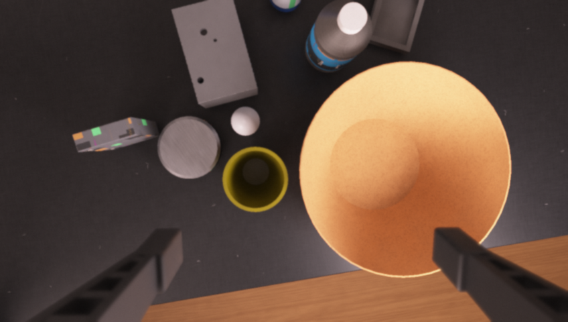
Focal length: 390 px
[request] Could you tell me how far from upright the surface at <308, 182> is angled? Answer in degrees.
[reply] about 24°
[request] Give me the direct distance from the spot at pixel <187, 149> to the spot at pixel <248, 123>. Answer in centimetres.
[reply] about 8.9 cm
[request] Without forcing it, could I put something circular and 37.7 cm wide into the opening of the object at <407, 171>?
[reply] no
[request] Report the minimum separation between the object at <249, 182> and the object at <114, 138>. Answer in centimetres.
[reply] about 10.9 cm
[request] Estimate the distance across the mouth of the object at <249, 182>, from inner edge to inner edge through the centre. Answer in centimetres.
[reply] about 6.7 cm
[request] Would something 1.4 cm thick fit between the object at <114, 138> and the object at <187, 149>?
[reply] no
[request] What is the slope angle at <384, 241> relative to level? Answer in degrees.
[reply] about 60°
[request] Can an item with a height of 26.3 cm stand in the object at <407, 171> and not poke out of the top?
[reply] no
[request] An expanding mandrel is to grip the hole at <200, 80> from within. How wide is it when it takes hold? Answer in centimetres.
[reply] about 0.8 cm
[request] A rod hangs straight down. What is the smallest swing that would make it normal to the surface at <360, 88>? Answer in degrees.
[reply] about 66°
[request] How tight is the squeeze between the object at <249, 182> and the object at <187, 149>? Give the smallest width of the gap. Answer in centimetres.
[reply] about 2.6 cm
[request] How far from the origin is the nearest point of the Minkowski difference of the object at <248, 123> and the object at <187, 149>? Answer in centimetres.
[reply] about 2.3 cm
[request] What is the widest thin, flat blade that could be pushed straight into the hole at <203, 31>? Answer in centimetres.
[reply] about 0.9 cm
